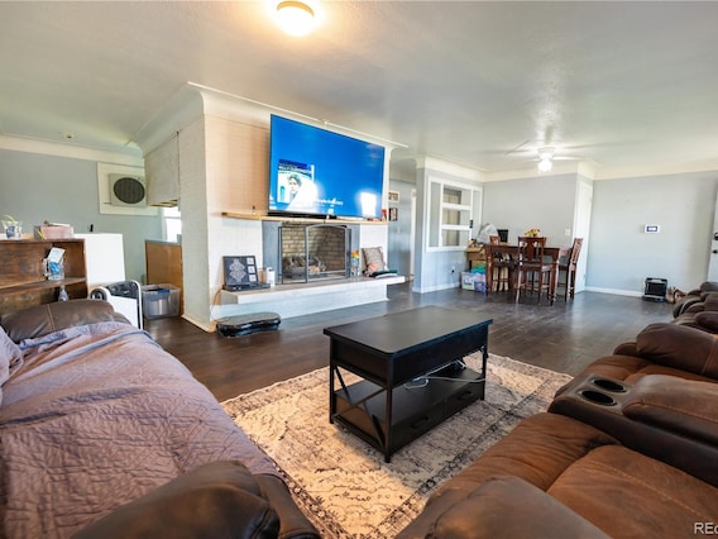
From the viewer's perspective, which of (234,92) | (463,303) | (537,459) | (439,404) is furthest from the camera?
(463,303)

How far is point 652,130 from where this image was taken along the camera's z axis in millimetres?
4207

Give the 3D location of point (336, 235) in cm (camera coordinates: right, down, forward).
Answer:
(-31, -48, 488)

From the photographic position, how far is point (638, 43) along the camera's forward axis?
2342mm

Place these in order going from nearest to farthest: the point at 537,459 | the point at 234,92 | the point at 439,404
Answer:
the point at 537,459 → the point at 439,404 → the point at 234,92

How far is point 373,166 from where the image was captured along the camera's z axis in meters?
4.82

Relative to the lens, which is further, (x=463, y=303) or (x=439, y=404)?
(x=463, y=303)

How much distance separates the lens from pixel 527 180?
6.80 metres

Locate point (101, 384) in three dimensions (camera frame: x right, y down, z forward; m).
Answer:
(-0.95, 0.42, 1.29)

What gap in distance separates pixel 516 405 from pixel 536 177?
580 cm

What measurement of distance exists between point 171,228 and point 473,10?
6.25m

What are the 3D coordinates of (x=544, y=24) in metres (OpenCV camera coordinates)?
(1.22, -1.60, 2.18)

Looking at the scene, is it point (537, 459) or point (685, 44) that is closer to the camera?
point (537, 459)

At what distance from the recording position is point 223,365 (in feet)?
9.44

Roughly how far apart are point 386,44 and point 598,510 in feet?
9.22

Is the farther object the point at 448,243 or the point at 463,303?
the point at 448,243

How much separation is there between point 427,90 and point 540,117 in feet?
5.14

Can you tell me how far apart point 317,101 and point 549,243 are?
5.31 m

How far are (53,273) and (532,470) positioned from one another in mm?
3238

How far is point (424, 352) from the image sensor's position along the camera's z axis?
6.28 ft

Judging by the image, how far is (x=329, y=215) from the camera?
447 centimetres

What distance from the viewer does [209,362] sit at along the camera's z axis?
293 cm

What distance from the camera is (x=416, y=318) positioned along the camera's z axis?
2.29 m
